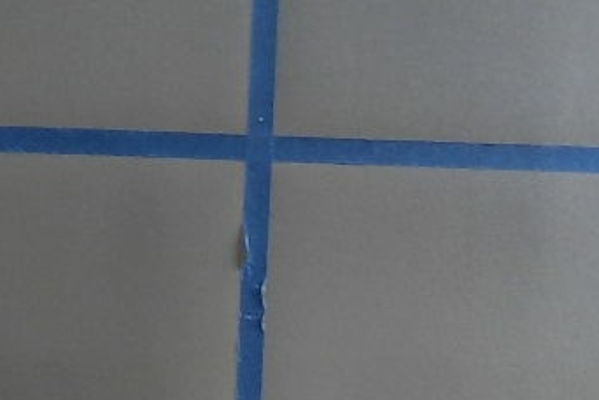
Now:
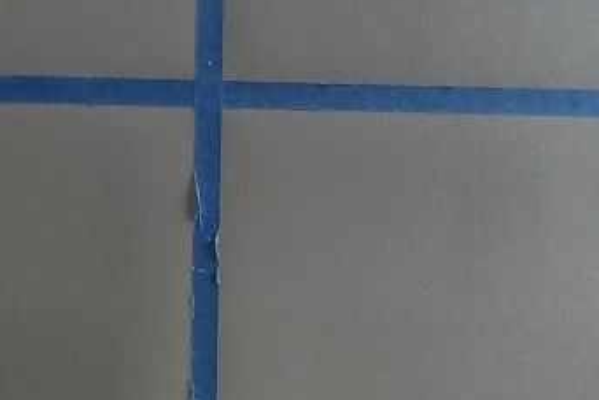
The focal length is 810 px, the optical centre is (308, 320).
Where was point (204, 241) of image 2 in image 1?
[251, 288]
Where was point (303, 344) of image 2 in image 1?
[345, 390]
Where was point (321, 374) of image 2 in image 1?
out of view
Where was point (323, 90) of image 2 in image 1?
[369, 145]
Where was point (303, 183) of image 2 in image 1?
[348, 234]
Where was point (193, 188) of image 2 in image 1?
[242, 238]
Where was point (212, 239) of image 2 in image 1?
[259, 287]
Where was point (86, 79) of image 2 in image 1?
[143, 133]
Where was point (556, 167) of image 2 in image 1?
[593, 222]
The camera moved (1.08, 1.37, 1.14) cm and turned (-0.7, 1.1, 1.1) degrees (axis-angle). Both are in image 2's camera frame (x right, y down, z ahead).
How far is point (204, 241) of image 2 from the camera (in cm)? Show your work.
Match in image 1: (251, 288)
Lens distortion: small
Without the rotation = (251, 288) rotated by (0.7, -1.1, -1.1) degrees = (235, 279)
Disparity in y = 279 − 241 = 38 px
Pixels from centre = 279 − 320 = -41 px
Depth = (focal length × move down − pixels from centre × move ahead) ÷ disparity = (810 × 1.37 − (-41) × 1.14) ÷ 38 = (1109.7 − (-46.74)) ÷ 38 = 1156.44 ÷ 38 = 30.4 cm
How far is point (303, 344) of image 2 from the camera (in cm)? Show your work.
Match in image 1: (345, 390)
Lens distortion: small
Without the rotation = (345, 390) rotated by (0.7, -1.1, -1.1) degrees = (331, 379)
Disparity in y = 379 − 344 = 35 px
Pixels from centre = 379 − 320 = 59 px
Depth = (focal length × move down − pixels from centre × move ahead) ÷ disparity = (810 × 1.37 − 59 × 1.14) ÷ 35 = (1109.7 − 67.26) ÷ 35 = 1042.44 ÷ 35 = 29.8 cm
